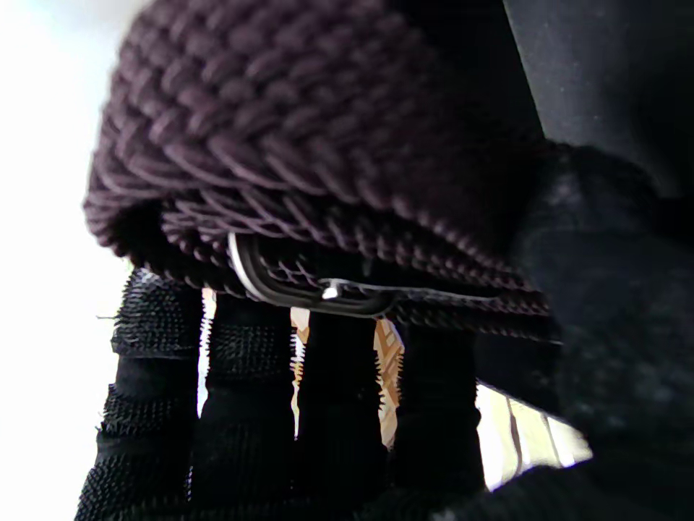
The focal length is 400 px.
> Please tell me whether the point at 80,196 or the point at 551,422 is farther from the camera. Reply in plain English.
For the point at 80,196 versus the point at 551,422, the deeper object is the point at 551,422.
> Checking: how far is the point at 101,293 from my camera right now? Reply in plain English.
The distance between the lens and the point at 101,293 is 37 cm.
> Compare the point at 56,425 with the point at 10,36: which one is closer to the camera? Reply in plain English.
Of the point at 56,425 and the point at 10,36, the camera is closer to the point at 10,36.
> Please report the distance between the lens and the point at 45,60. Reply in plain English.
As far as I can tell, the point at 45,60 is 31 cm from the camera.
